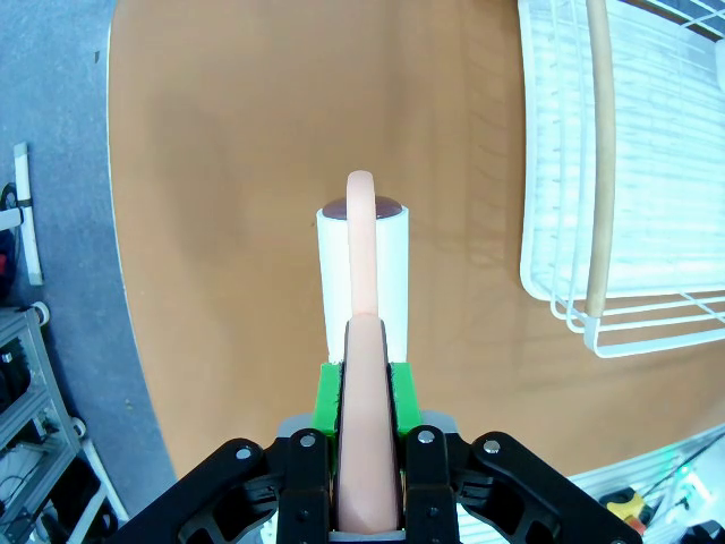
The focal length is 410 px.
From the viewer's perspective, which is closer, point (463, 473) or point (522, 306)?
point (463, 473)

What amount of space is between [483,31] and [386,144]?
14.2cm

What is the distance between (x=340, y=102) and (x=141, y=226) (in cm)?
21.4

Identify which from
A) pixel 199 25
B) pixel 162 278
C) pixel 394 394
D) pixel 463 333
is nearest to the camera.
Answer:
pixel 394 394

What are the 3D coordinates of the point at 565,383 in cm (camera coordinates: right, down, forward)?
(23.2, 11.9, 41.8)

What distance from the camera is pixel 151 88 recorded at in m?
0.31

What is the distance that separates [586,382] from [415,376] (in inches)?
8.29

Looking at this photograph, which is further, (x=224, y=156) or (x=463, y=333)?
(x=463, y=333)

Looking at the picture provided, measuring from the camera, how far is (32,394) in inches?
43.19

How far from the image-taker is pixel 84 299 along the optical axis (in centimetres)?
118.8

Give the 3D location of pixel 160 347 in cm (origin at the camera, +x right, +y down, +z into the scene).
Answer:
(-20.1, 6.9, 37.4)

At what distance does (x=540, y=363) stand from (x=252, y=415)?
310mm

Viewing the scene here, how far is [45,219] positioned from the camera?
1.10 meters

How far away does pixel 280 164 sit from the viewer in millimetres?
337

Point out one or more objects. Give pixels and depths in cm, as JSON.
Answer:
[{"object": "lint roller", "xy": [364, 266], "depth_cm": 16.7}, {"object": "table", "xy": [227, 170], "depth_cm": 33.5}]

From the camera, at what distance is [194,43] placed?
302mm

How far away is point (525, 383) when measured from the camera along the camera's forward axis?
0.41m

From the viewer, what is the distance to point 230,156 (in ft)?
1.09
